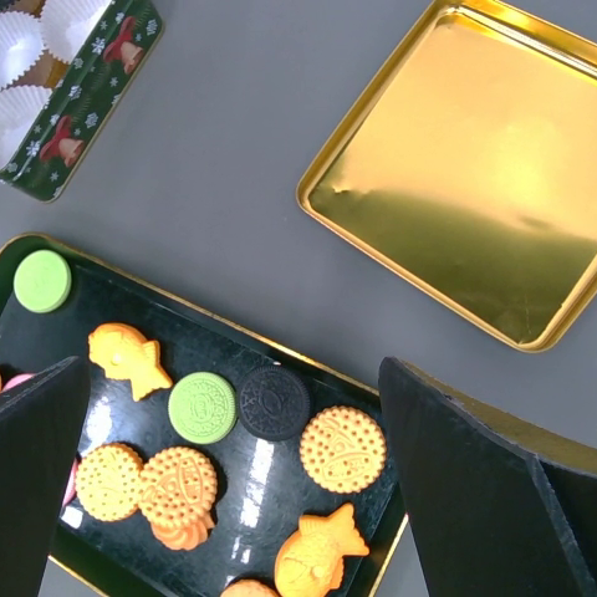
Question: Held up as a printed transparency and seen from its printed side, which side of the orange cookie at pixel (342,444) would the green cookie at pixel (202,409) be on, left or right?
Answer: left

Question: Before grasping, the arm should get the green cookie at pixel (202,409) into the image centre. Should the camera yaw right or left?
Answer: left

